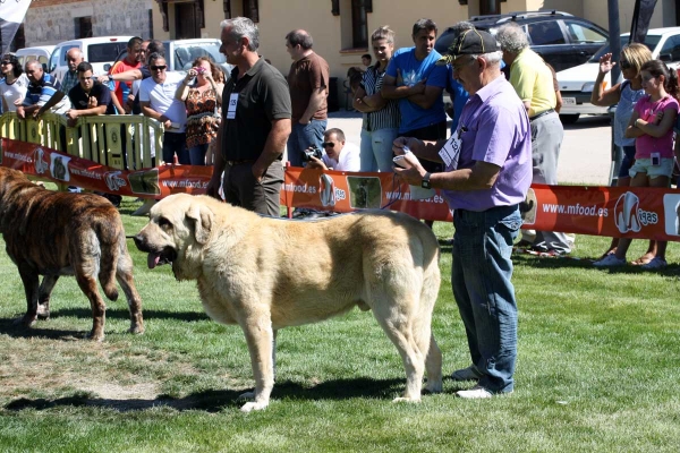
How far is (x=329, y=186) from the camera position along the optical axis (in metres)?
11.9

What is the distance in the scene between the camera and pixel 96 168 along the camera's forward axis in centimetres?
1505

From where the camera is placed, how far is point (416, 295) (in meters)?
5.83

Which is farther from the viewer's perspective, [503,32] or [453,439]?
[503,32]

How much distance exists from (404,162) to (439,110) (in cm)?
484

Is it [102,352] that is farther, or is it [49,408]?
[102,352]

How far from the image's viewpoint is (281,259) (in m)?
5.98

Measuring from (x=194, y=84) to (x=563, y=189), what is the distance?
5785mm

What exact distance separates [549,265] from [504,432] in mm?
5275

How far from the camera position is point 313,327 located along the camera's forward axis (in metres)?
8.09

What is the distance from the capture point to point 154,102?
14273mm

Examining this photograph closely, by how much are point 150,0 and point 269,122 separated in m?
36.5

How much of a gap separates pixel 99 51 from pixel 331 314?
24184mm

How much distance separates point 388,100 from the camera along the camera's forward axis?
35.3 feet

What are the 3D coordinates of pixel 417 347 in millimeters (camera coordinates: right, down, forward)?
(455, 707, 5938)

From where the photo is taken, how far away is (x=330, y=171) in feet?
38.9

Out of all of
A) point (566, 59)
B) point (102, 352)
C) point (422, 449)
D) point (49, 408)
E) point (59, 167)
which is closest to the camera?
point (422, 449)

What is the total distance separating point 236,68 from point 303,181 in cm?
500

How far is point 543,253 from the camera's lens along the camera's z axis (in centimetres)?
1097

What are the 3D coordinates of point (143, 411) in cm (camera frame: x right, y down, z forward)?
(-117, 110, 602)

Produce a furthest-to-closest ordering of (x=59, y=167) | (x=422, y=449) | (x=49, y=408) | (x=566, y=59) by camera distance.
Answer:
(x=566, y=59) > (x=59, y=167) > (x=49, y=408) > (x=422, y=449)

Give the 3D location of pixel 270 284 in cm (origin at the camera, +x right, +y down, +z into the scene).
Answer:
(-41, 34, 597)

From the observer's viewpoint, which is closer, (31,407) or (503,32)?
(31,407)
